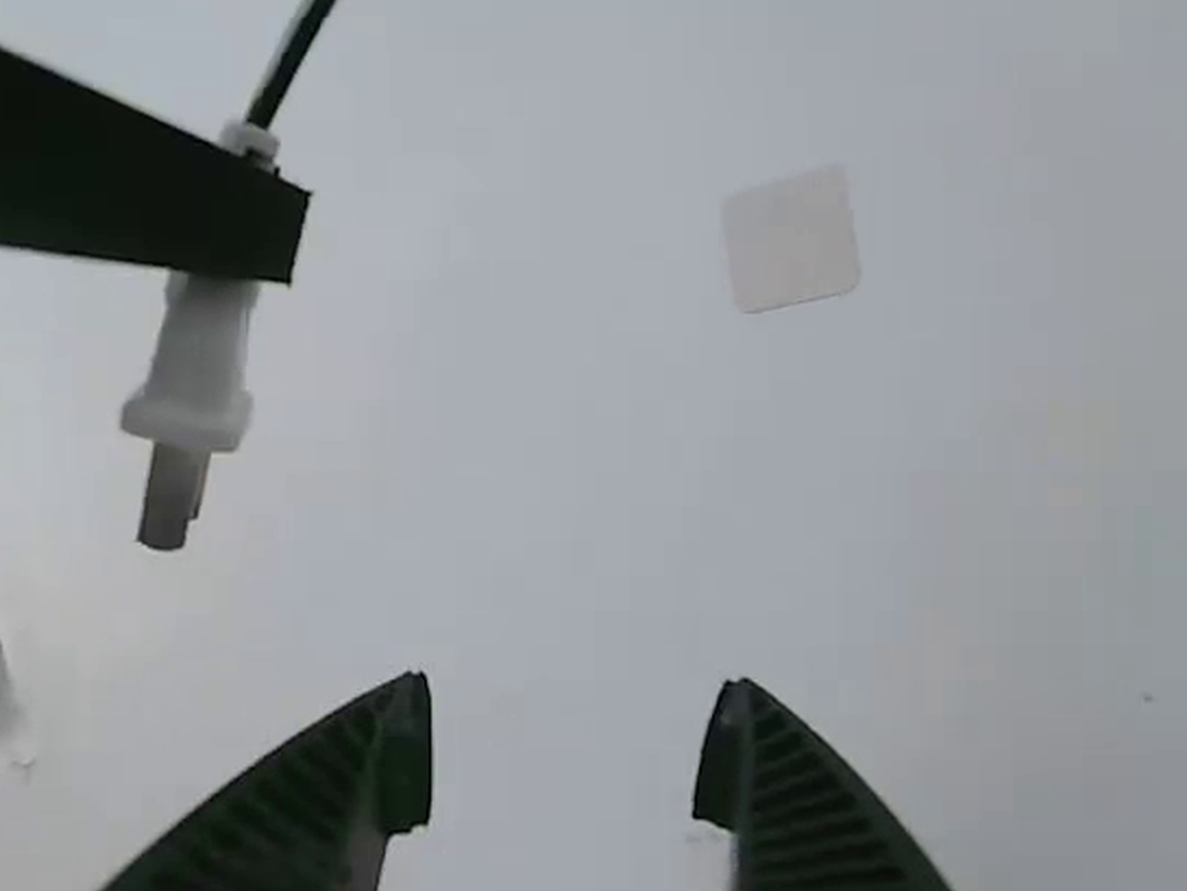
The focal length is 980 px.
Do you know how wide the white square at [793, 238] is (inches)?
2.1 in
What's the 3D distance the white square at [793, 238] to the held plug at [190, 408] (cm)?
37.1 cm
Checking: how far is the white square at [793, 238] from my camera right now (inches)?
17.0 in
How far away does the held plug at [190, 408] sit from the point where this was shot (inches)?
4.4 in
